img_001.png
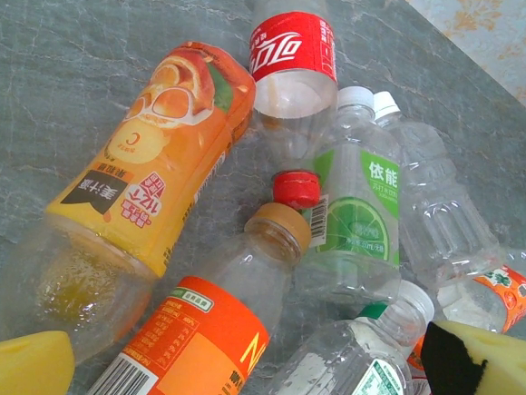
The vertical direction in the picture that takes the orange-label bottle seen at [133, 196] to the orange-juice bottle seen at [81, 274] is down.
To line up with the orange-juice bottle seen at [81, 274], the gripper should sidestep left.
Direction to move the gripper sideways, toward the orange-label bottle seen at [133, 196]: left.
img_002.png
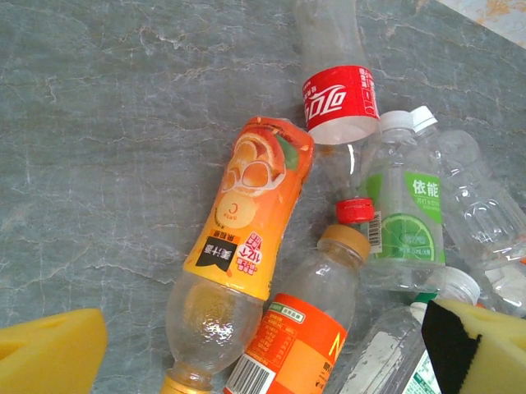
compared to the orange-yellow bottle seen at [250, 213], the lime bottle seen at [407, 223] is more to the right in this shot.
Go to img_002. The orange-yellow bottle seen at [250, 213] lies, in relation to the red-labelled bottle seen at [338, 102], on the left side of it in the image.
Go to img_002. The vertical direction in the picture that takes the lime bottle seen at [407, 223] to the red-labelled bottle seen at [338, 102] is up.
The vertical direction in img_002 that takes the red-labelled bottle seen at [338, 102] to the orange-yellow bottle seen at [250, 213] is down.
